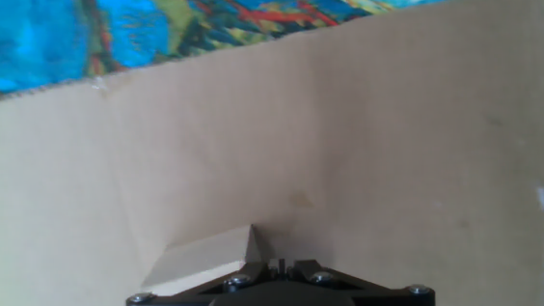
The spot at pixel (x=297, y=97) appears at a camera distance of 28 centimetres.
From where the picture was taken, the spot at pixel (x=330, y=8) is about 28 centimetres away.
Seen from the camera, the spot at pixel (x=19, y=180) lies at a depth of 29 centimetres.
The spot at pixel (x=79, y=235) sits 29 centimetres from the camera.
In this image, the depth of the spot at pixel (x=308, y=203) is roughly 29 centimetres.
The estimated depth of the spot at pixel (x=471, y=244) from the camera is 29 centimetres.
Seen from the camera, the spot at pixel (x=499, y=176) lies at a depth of 29 centimetres.
